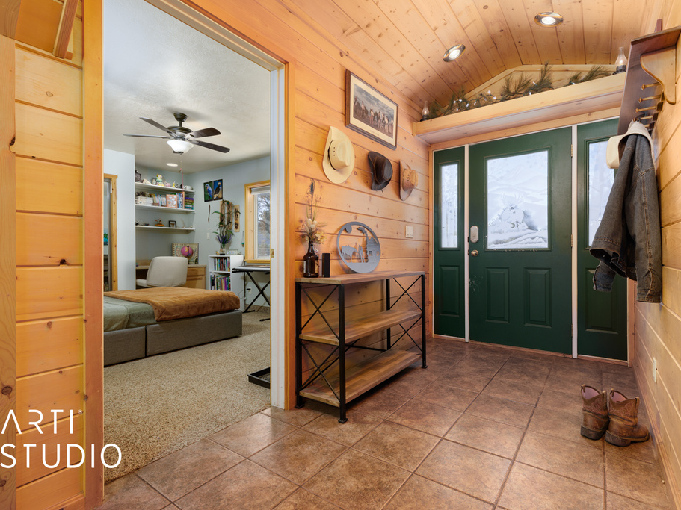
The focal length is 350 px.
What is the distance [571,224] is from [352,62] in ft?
7.75

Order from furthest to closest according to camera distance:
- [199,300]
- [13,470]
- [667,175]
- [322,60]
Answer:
[199,300], [322,60], [667,175], [13,470]

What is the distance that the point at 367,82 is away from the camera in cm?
287

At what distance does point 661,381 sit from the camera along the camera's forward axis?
1535mm

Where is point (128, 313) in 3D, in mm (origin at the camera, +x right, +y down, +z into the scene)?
(-1907, 534, 3301)

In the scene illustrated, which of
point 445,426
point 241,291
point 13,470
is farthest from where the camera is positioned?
point 241,291

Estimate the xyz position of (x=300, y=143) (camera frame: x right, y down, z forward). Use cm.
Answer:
(-25, -70, 226)

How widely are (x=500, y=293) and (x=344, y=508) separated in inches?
108

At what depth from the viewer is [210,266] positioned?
6.41 m

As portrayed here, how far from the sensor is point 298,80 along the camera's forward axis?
2235 millimetres

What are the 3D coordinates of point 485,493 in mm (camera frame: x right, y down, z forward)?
(570, 937, 1362)

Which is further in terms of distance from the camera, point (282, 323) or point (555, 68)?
point (555, 68)

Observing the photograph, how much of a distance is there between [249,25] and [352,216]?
1.36 meters

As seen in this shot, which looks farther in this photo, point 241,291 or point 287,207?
point 241,291

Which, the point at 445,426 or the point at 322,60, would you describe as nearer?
the point at 445,426

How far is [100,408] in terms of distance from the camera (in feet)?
4.53

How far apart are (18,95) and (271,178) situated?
123 cm

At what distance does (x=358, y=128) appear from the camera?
9.04 feet

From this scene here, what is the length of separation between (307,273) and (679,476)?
6.10 ft

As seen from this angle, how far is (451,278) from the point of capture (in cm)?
377

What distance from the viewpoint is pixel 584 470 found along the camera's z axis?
4.88ft

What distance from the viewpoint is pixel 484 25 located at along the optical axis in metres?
2.84

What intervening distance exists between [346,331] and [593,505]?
135 cm
